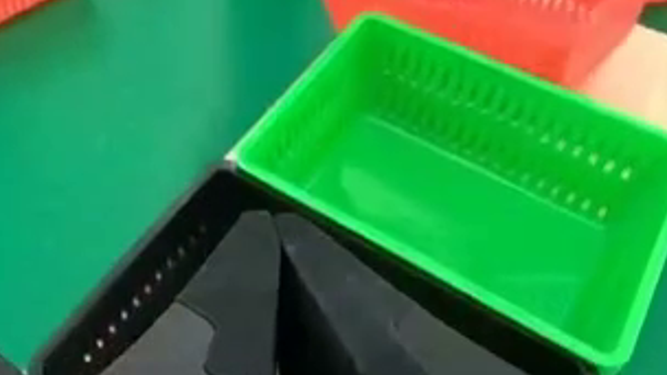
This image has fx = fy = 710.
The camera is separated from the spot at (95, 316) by 9.5 inches.
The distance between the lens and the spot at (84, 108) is 17.2 inches.
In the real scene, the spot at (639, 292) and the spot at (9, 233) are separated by 11.9 inches, point to point.
